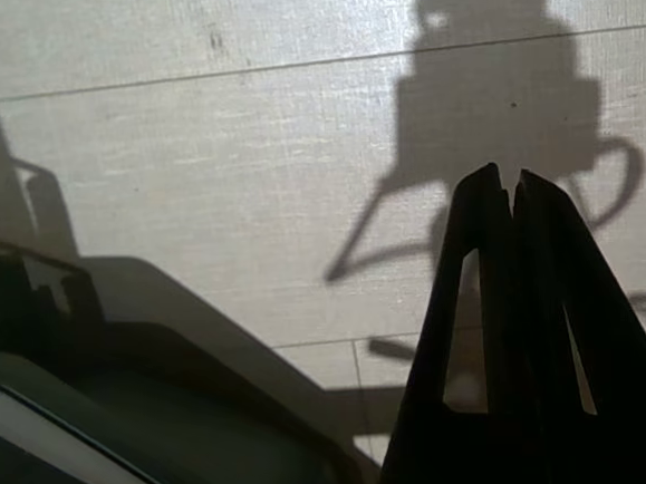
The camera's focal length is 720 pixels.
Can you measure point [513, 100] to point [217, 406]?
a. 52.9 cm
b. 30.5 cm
b.
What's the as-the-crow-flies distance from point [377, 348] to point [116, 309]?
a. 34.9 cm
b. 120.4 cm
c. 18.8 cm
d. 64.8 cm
c.
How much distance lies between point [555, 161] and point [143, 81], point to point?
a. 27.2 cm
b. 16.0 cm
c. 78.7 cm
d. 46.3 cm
a.
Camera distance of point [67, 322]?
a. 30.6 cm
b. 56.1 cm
b.
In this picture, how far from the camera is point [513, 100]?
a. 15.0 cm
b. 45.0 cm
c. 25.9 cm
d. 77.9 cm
b.
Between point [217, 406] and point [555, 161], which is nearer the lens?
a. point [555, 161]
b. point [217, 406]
a.
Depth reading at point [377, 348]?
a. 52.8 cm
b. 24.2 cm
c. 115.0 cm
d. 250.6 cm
a.
